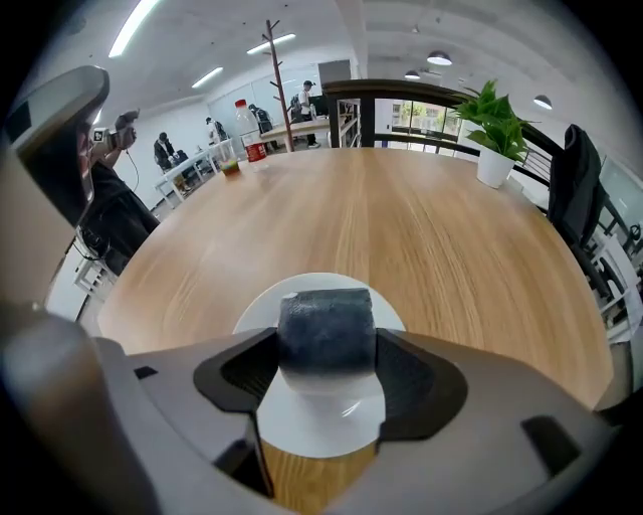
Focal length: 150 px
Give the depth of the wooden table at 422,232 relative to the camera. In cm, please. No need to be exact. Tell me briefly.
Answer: That's 19 cm.
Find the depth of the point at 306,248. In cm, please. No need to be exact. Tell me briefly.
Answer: Close to 19 cm.
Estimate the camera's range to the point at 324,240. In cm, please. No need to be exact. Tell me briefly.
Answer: I'd estimate 20 cm.
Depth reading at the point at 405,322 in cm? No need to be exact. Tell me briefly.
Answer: 12 cm.
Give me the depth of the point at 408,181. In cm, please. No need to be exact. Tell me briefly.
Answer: The camera is 29 cm from the point at 408,181.
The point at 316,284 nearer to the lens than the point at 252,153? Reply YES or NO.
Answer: YES
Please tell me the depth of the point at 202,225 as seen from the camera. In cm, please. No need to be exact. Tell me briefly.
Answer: Approximately 27 cm.
